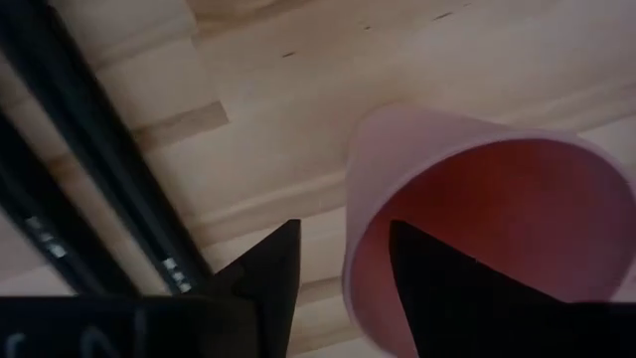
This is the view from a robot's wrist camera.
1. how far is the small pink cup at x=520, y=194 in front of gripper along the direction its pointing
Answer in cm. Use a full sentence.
The forward distance from the fingertips along the gripper's axis to the small pink cup at x=520, y=194 is 2.2 centimetres.
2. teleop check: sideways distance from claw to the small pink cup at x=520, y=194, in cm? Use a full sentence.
The lateral move that lines the hand up with the small pink cup at x=520, y=194 is 6.9 centimetres right.
